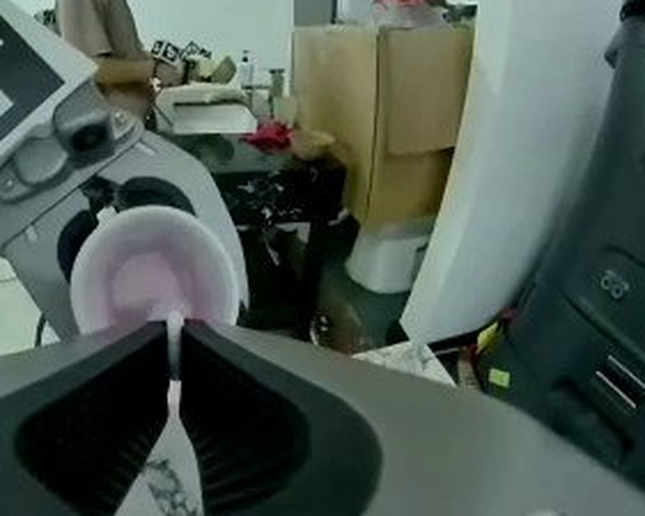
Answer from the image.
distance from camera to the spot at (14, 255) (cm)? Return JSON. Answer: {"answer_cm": 12.1}
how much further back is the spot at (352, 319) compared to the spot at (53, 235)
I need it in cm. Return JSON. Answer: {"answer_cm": 109.5}
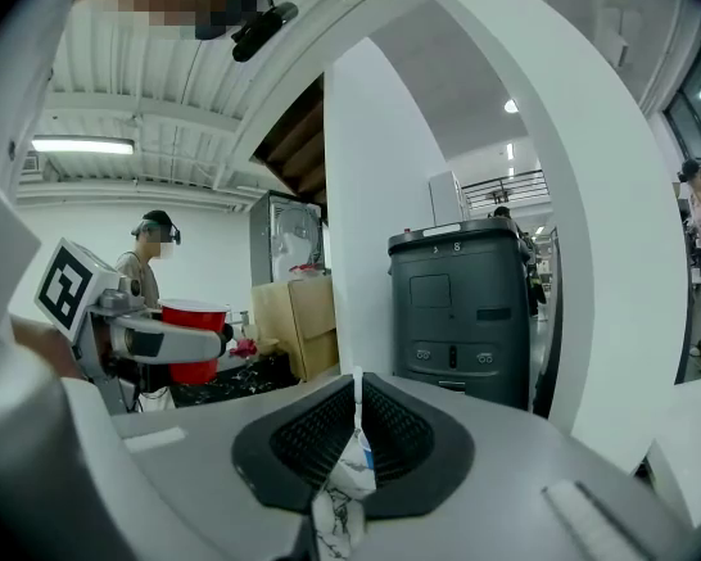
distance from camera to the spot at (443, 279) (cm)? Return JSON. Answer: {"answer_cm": 65.7}
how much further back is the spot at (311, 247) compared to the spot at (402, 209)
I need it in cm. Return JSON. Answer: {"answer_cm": 45.9}
